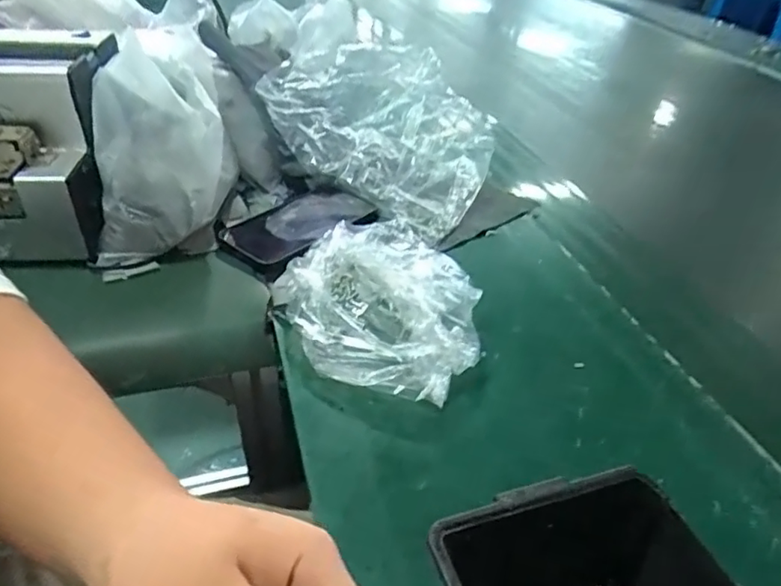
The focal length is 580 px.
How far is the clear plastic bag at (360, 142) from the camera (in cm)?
63.8
